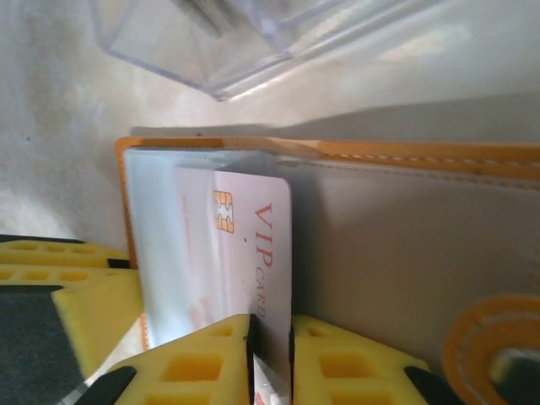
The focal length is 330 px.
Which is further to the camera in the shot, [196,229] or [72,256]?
[72,256]

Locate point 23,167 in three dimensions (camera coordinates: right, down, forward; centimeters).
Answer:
(-17.7, -2.8, 23.5)

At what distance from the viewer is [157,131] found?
13.2 cm

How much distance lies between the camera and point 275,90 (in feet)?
0.311

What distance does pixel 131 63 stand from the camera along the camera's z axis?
0.134 meters

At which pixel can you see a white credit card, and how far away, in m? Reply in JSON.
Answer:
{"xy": [254, 245], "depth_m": 0.084}

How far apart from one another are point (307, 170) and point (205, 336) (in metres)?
0.047

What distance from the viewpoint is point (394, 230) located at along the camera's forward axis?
73mm

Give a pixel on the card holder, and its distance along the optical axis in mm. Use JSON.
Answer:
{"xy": [405, 254], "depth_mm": 72}

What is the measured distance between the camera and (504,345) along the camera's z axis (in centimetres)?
6.2

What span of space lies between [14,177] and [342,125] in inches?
10.69

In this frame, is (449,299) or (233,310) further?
(233,310)

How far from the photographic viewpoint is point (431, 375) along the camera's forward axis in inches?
2.38

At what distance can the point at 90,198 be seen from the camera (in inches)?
7.06

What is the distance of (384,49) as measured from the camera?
0.075 m

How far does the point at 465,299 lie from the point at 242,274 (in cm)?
5.3

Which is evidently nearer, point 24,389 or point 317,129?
point 317,129

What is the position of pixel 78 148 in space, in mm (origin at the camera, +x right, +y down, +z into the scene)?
(-102, -31, 176)
